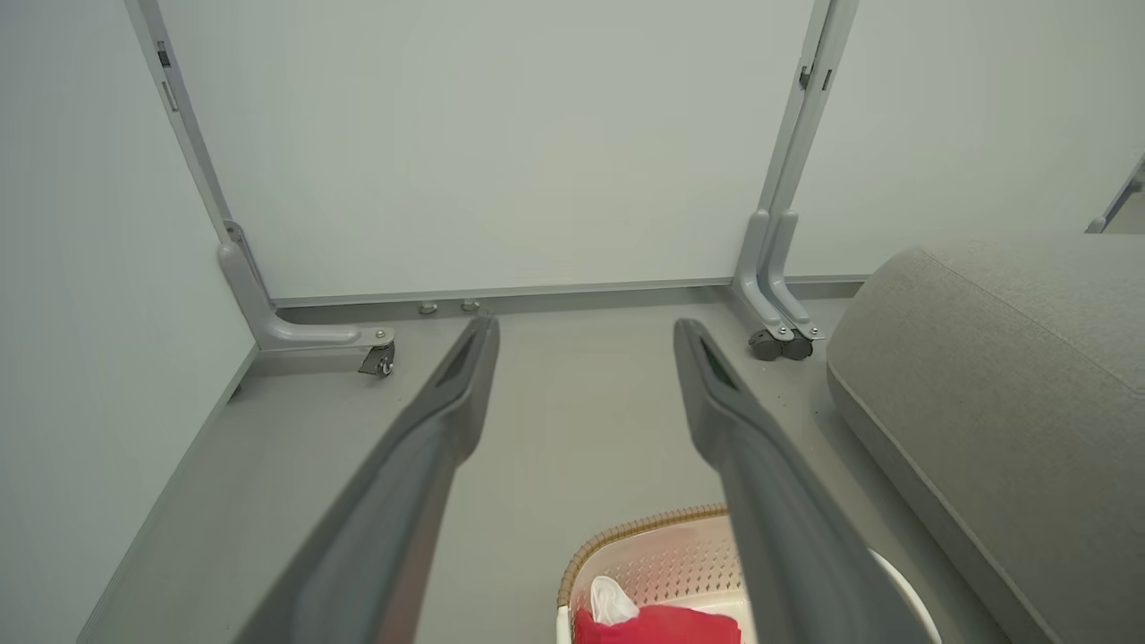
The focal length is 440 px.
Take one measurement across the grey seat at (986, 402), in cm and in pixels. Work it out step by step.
Physical span ≈ 42.6 cm
Edge pixels: (986, 240), (986, 605)
Apparent span = 605 − 240 = 365 px
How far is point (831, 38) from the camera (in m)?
0.712
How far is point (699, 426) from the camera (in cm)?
9.3
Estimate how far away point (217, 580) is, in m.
0.501
